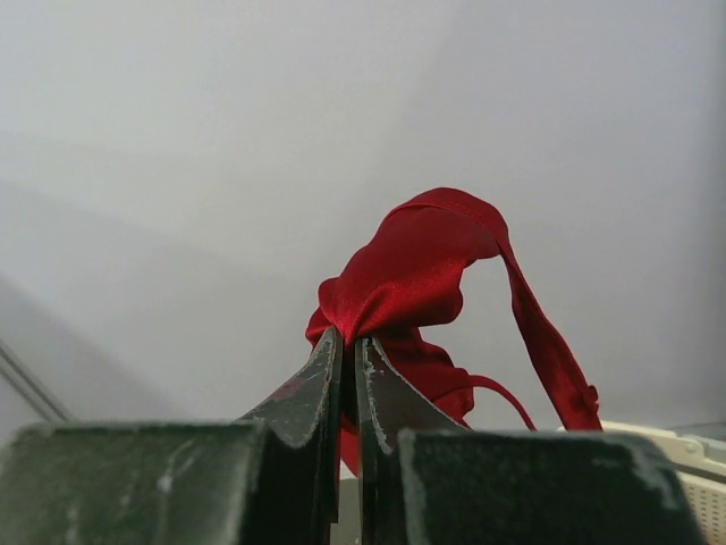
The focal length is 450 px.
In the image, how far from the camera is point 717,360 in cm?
62.5

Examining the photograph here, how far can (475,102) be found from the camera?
515mm

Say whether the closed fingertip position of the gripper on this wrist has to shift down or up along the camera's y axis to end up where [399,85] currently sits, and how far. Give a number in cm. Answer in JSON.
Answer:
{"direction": "up", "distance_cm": 24.3}

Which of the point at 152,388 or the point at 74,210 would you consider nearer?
the point at 74,210

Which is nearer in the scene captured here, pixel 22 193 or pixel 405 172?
pixel 405 172

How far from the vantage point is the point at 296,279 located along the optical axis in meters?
0.673

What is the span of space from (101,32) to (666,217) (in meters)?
0.732

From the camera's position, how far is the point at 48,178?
2.162ft

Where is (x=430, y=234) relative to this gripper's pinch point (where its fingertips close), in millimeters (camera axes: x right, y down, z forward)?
(28, -35, 8)

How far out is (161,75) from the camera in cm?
55.3

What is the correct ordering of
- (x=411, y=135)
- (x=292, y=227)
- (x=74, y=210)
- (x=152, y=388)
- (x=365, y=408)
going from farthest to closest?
(x=152, y=388), (x=74, y=210), (x=292, y=227), (x=411, y=135), (x=365, y=408)

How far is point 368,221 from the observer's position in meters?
0.607

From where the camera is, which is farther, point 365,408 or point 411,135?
point 411,135

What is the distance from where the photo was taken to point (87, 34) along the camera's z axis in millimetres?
543

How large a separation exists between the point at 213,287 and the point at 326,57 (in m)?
0.386

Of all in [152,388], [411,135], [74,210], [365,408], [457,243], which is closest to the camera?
[365,408]

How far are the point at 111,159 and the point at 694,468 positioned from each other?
822 millimetres

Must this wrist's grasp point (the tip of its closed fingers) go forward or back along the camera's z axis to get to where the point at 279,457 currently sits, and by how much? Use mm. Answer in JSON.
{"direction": "back", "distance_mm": 113}

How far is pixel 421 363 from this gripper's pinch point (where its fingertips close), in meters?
0.025

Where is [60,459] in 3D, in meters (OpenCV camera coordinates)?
(-0.022, 0.014, 0.032)

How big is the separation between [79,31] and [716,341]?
0.931m

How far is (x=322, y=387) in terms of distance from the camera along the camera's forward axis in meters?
0.094

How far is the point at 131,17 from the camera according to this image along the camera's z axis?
524 mm

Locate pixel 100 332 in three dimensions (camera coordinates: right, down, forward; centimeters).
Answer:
(-47.4, 10.1, 79.6)

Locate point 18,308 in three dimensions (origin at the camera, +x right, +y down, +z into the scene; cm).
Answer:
(-62.9, 5.8, 80.2)

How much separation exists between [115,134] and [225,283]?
258mm

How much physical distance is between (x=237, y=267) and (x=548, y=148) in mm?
462
